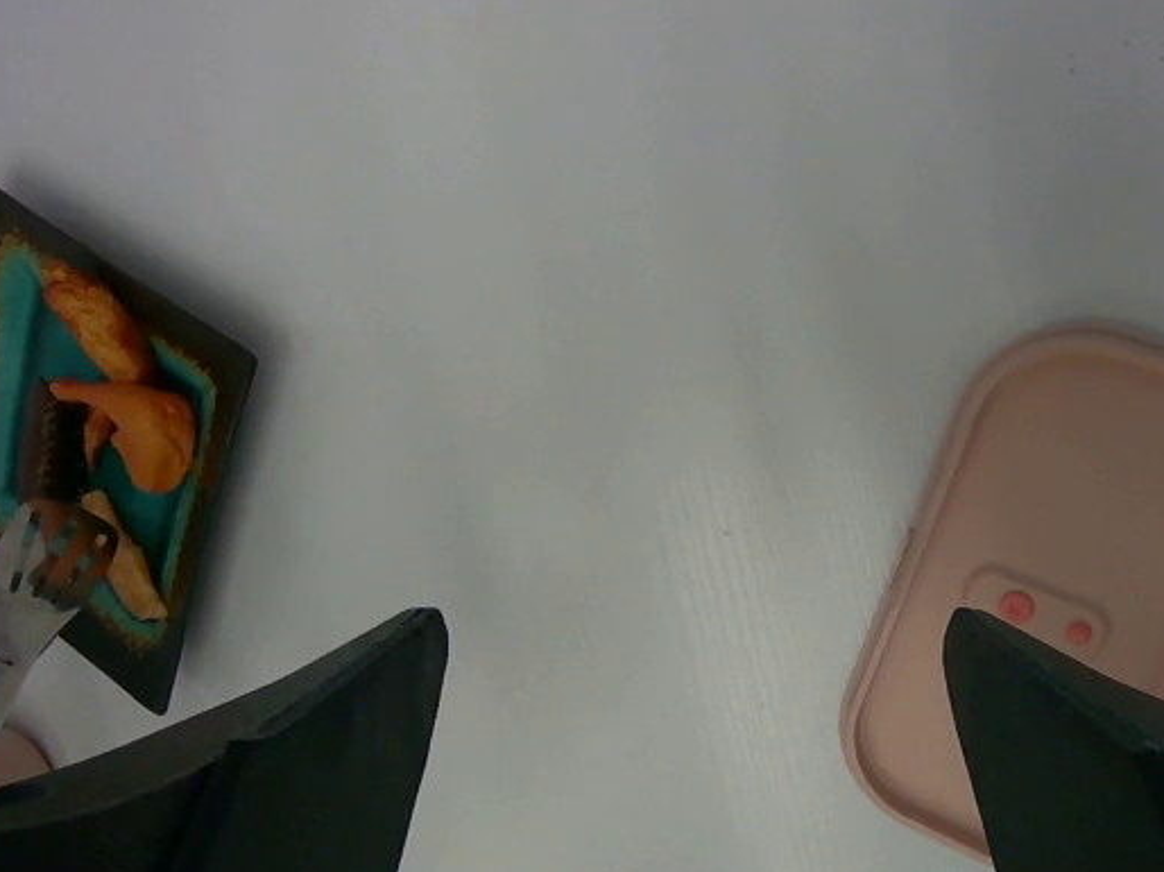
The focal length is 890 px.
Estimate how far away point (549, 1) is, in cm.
32.7
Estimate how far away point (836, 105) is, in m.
0.296
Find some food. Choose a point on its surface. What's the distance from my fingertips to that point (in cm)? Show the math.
Where the fingertips would meet: at (691, 628), depth ~ 14.9 cm
Food: at (132, 583), depth ~ 44.7 cm
Forward = object depth - fingertip depth = 44.7 - 14.9 = 29.8 cm
Right of the fingertips ~ -28.8 cm
Down from the fingertips ~ 1.6 cm
Distance = sqrt(forward**2 + right**2 + down**2) = sqrt(29.8**2 + (-28.8)**2 + 1.6**2) = 41.5 cm
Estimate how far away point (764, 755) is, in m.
0.350
